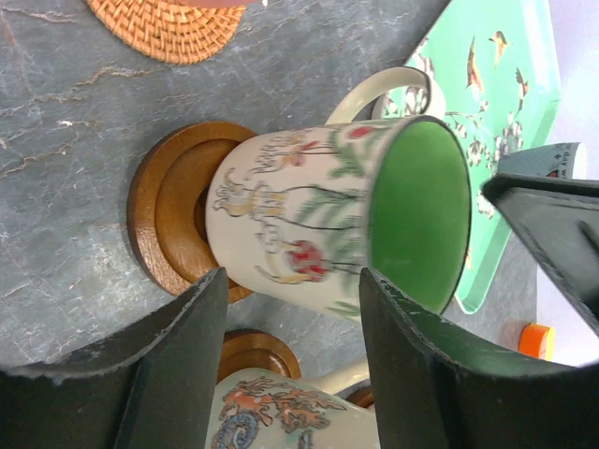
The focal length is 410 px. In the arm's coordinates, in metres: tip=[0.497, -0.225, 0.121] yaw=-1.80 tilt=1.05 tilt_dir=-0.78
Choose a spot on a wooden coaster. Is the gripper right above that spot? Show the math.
Wooden coaster: pixel (174, 173)
Going straight down, the gripper lands at: (172, 253)
Gap right in the image ≈ 0.000 m
Gap up in the image ≈ 0.043 m
Image right, in the arm's axes = (cos(yaw), sin(yaw)) = (cos(-1.80), sin(-1.80)) = (-0.227, -0.974)
Image up, in the arm's axes = (-sin(yaw), cos(yaw)) = (0.974, -0.227)
Move = gap right * image right + gap up * image up = 0.000 * (-0.227, -0.974) + 0.043 * (0.974, -0.227) = (0.042, -0.010) m
Target = tip + move = (0.497, -0.225) + (0.042, -0.010) = (0.539, -0.235) m
Distance to move = sqrt(0.042^2 + (-0.010)^2) = 0.043 m
Lined up (within 0.02 m)? 0.043 >= 0.02, so no
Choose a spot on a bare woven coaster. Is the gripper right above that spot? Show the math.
Bare woven coaster: pixel (177, 33)
Going straight down, the gripper lands at: (172, 253)
Gap right in the image ≈ 0.002 m
Gap up in the image ≈ 0.119 m
Image right, in the arm's axes = (cos(yaw), sin(yaw)) = (cos(-1.80), sin(-1.80)) = (-0.227, -0.974)
Image up, in the arm's axes = (-sin(yaw), cos(yaw)) = (0.974, -0.227)
Move = gap right * image right + gap up * image up = 0.002 * (-0.227, -0.974) + 0.119 * (0.974, -0.227) = (0.115, -0.029) m
Target = tip + move = (0.497, -0.225) + (0.115, -0.029) = (0.612, -0.254) m
Distance to move = sqrt(0.115^2 + (-0.029)^2) = 0.119 m
Lined up (within 0.02 m)? 0.119 >= 0.02, so no
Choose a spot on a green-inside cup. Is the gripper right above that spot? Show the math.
Green-inside cup: pixel (419, 205)
Going straight down, the gripper lands at: (172, 253)
Gap right in the image ≈ 0.080 m
Gap up in the image ≈ 0.026 m
Image right, in the arm's axes = (cos(yaw), sin(yaw)) = (cos(-1.80), sin(-1.80)) = (-0.227, -0.974)
Image up, in the arm's axes = (-sin(yaw), cos(yaw)) = (0.974, -0.227)
Move = gap right * image right + gap up * image up = 0.080 * (-0.227, -0.974) + 0.026 * (0.974, -0.227) = (0.007, -0.084) m
Target = tip + move = (0.497, -0.225) + (0.007, -0.084) = (0.504, -0.309) m
Distance to move = sqrt(0.007^2 + (-0.084)^2) = 0.084 m
Lined up (within 0.02 m)? 0.084 >= 0.02, so no
